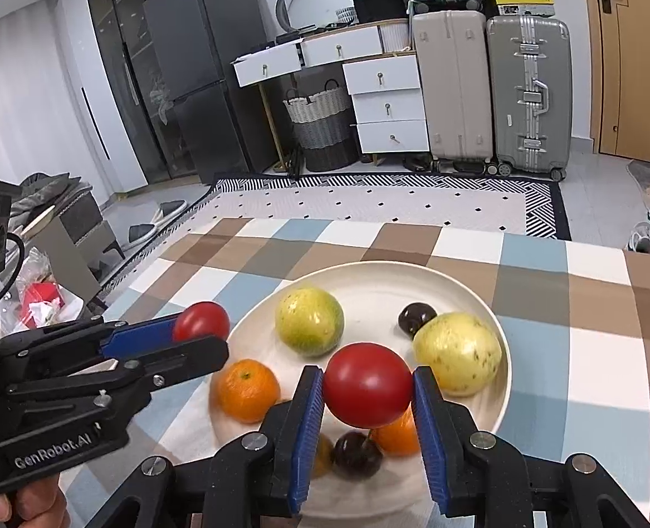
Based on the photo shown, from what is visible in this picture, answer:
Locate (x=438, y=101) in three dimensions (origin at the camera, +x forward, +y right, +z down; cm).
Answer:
(130.4, 46.4, -71.7)

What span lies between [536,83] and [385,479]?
1428mm

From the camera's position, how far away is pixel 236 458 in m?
0.07

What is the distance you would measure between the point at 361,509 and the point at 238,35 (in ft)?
7.22

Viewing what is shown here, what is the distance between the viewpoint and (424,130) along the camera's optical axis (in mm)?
1434

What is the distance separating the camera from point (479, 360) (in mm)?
160

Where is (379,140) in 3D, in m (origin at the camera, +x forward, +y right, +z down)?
(1.574, 0.249, -0.606)

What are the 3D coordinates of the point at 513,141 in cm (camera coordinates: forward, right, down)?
(122.7, 77.9, -54.1)

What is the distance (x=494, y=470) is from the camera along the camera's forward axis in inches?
2.33

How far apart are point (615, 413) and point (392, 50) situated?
60.80 inches

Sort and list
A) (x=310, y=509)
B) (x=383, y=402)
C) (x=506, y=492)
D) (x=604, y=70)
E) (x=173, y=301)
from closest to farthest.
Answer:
(x=506, y=492) → (x=383, y=402) → (x=310, y=509) → (x=173, y=301) → (x=604, y=70)

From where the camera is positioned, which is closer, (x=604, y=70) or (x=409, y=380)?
(x=409, y=380)

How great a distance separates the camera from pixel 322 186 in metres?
1.65

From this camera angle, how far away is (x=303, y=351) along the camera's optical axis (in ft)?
0.73

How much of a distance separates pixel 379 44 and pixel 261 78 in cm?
63.3

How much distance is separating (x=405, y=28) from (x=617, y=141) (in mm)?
1295

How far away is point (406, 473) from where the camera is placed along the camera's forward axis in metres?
0.16

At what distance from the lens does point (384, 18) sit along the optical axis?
4.010 feet

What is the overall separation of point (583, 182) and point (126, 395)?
1.67 meters

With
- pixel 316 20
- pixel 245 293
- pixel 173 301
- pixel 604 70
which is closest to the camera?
pixel 245 293

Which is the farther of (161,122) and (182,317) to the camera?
(161,122)

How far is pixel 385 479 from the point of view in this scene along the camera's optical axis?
156 millimetres

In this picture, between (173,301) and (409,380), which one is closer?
(409,380)
